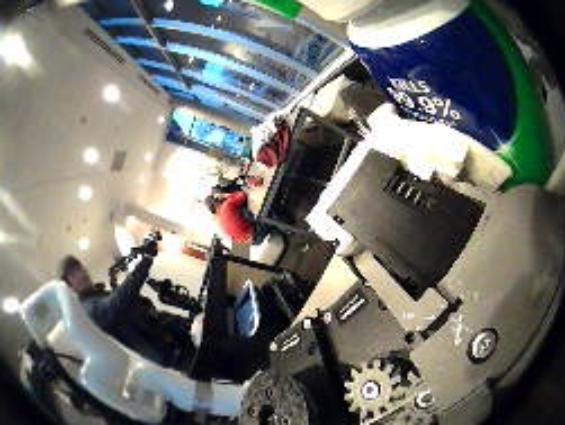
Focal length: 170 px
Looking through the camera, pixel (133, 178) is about 416.1 cm away.
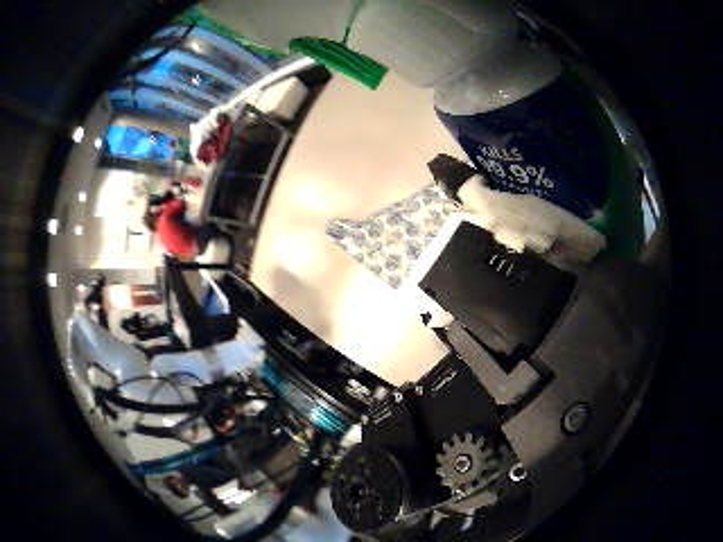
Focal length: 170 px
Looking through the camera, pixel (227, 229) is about 165.9 cm away.
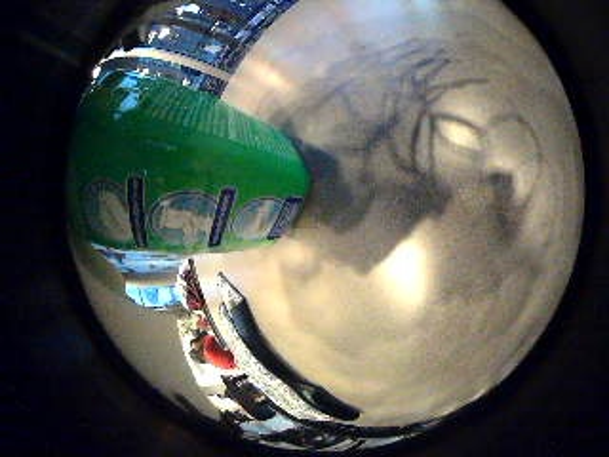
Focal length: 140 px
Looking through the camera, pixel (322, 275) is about 8.1 cm away.
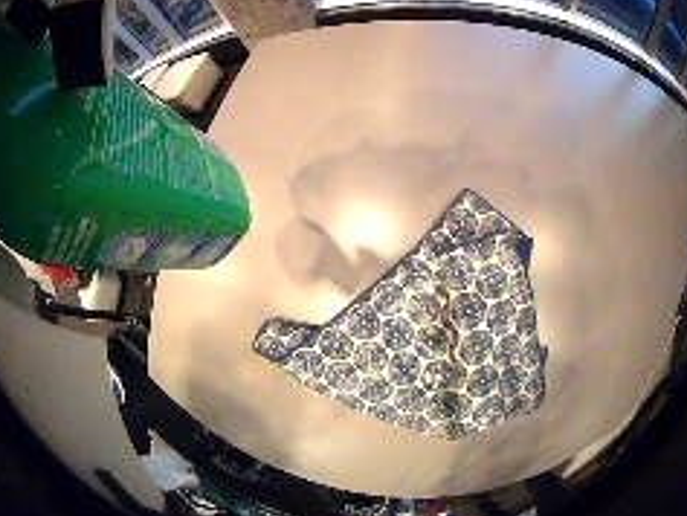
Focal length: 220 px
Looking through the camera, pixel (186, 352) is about 35.5 cm away.
